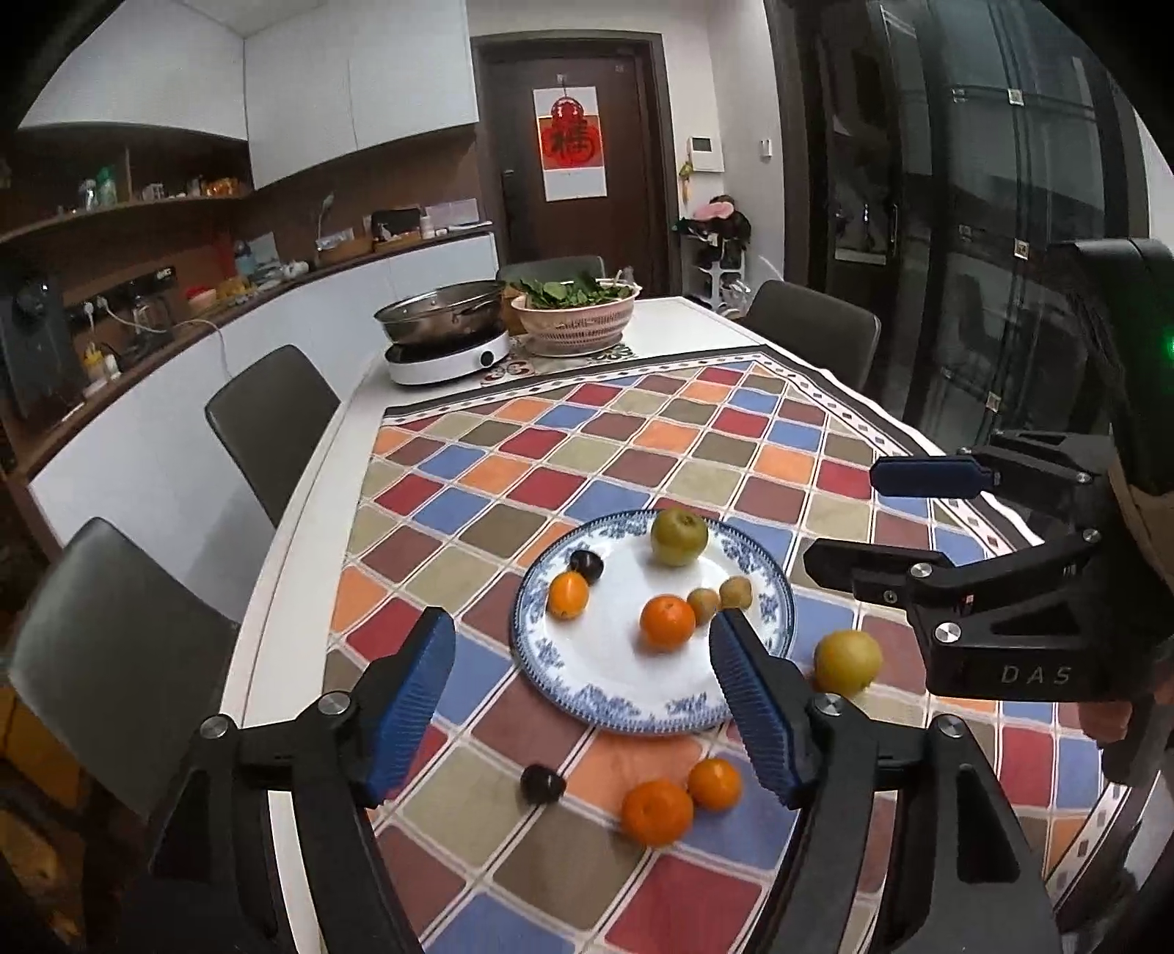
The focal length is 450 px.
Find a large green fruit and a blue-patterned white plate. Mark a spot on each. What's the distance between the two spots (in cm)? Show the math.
Large green fruit: at (679, 531), depth ~ 35.4 cm
Blue-patterned white plate: at (588, 664), depth ~ 30.7 cm
Gap across the image ~ 11.7 cm
Depth gap = 35.4 - 30.7 = 4.7 cm
Distance = sqrt(gap across the image**2 + depth gap**2) = sqrt(11.7**2 + 4.7**2) = 12.6 cm
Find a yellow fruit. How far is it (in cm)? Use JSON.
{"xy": [850, 657], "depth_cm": 24.0}
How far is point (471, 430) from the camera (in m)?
0.623
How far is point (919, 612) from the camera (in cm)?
9.0
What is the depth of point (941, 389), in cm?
116.6
